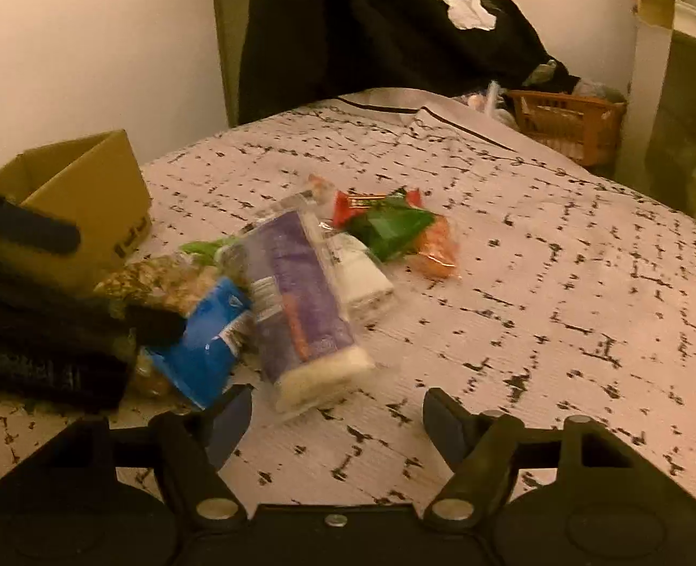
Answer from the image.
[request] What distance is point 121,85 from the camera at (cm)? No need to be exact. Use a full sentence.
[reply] The z-distance from the camera to point 121,85 is 111 cm.
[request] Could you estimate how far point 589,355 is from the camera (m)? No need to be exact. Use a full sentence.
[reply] The range from the camera to point 589,355 is 0.18 m.
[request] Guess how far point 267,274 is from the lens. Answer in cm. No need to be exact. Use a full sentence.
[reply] The distance from the camera to point 267,274 is 19 cm.
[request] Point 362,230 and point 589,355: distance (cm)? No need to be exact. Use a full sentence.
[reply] A string stretched from point 362,230 to point 589,355 would measure 16 cm.
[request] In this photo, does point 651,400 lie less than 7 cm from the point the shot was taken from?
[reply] nope
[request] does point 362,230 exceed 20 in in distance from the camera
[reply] nope
